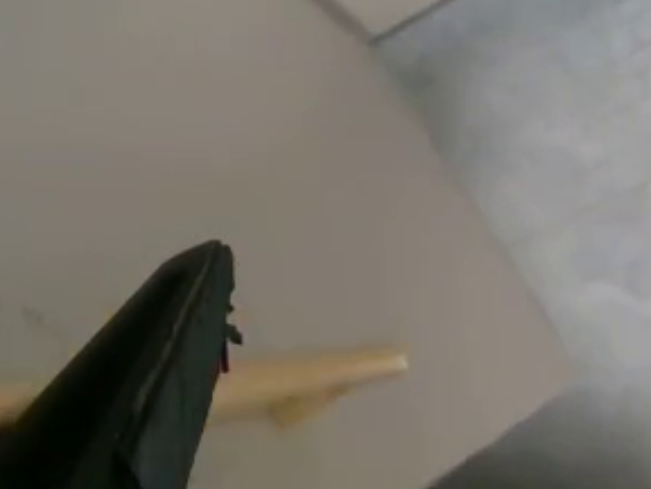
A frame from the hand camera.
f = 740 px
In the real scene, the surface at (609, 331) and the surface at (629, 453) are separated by 5.0 inches, point to point.
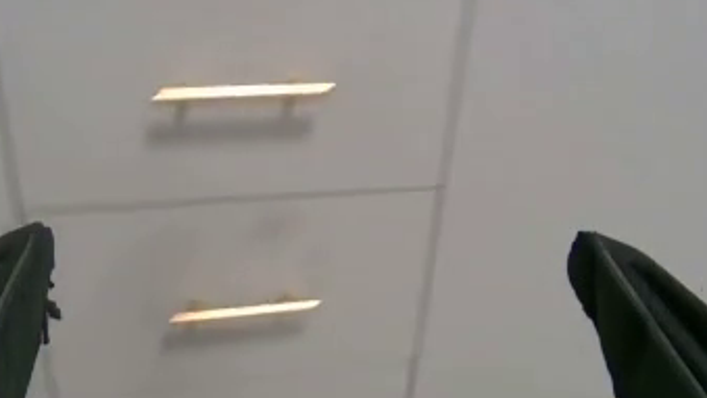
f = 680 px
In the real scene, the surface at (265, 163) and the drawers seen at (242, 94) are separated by 3.0 inches, point to point.
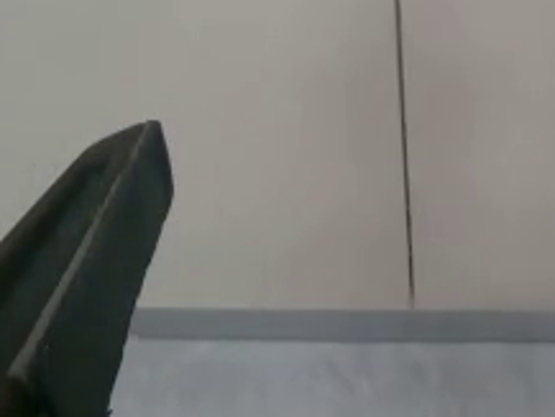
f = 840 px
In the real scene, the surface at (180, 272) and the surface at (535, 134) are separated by 14.5 inches, point to point.
